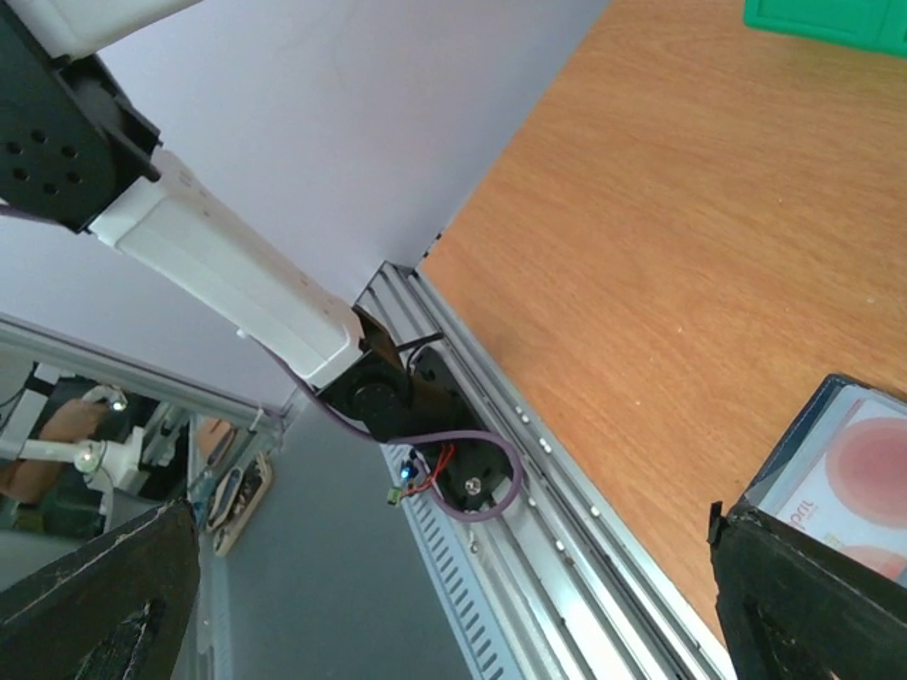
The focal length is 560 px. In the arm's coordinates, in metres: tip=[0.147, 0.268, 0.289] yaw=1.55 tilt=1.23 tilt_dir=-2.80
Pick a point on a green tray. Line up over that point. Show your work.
Green tray: at (868, 24)
Spot straight below the gripper: (889, 664)
Offset right in the picture ≈ 0.133 m (measured parallel to the ground, though from here the point appears left of the landing spot)
Offset up in the picture ≈ 0.328 m
Picture right, in the arm's axes = (cos(yaw), sin(yaw)) = (cos(1.55), sin(1.55)) = (0.021, 1.000)
Picture up, in the arm's axes = (-sin(yaw), cos(yaw)) = (-1.000, 0.021)
Move = offset right * picture right + offset up * picture up = 0.133 * (0.021, 1.000) + 0.328 * (-1.000, 0.021) = (-0.325, 0.140) m
Target = tip + move = (0.147, 0.268) + (-0.325, 0.140) = (-0.178, 0.408) m
Distance to move = sqrt((-0.325)^2 + 0.140^2) = 0.354 m
Already lined up (within 0.02 m)? 0.354 >= 0.02, so no
